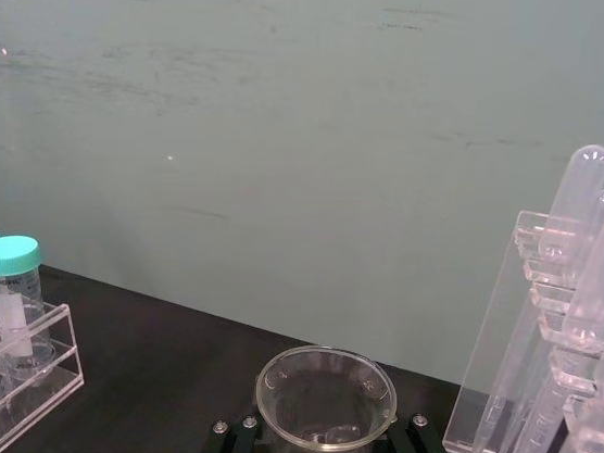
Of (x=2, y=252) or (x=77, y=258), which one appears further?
(x=77, y=258)

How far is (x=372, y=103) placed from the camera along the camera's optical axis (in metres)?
0.557

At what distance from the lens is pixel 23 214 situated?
866mm

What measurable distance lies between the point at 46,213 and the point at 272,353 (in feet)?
2.231

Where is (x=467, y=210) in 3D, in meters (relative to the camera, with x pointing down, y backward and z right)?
(-0.021, -0.568, 0.219)

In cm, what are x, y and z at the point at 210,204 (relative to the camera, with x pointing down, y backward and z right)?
(-3.6, -70.9, -15.2)

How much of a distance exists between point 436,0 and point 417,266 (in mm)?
344

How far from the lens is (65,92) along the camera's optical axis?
2.360ft

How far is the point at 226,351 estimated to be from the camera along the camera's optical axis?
1.249 ft

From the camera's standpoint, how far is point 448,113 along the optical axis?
0.530 metres

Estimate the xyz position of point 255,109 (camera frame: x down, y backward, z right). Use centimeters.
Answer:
(-16.8, -61.6, -6.6)

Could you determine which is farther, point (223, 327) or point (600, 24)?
point (600, 24)

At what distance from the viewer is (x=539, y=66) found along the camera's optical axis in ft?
1.587

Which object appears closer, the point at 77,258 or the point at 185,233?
the point at 185,233

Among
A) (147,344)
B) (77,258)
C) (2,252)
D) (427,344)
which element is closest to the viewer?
(2,252)

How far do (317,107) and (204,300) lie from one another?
1.390ft

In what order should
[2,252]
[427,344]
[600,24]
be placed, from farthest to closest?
[427,344] > [600,24] > [2,252]

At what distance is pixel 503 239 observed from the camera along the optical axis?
1.858 feet

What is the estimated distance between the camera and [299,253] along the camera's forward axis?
2.262 ft

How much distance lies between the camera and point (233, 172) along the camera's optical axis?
67.1 centimetres

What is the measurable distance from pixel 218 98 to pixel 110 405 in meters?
0.452

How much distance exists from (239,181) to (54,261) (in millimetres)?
497

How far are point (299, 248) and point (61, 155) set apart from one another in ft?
1.544
